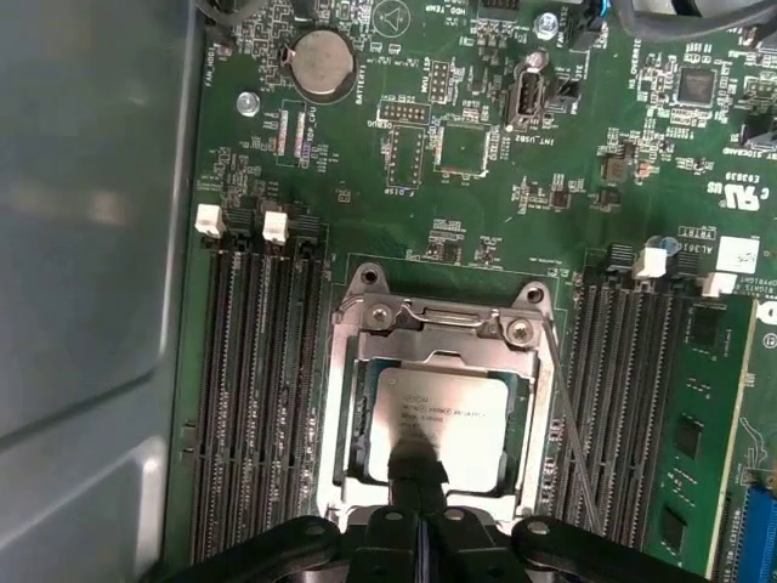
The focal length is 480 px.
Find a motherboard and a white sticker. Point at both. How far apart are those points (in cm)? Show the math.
Motherboard: at (474, 213), depth ≈ 16.2 cm
White sticker: at (737, 252), depth ≈ 16.2 cm
Offset in the image plane ≈ 9.1 cm
Depth offset = 16.2 - 16.2 = 0.0 cm
Total distance = √(offset in the image plane² + depth offset²) = √(9.1² + 0.0²) = 9.1 cm
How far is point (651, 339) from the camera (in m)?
0.161
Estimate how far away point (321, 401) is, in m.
0.166
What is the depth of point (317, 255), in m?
0.162
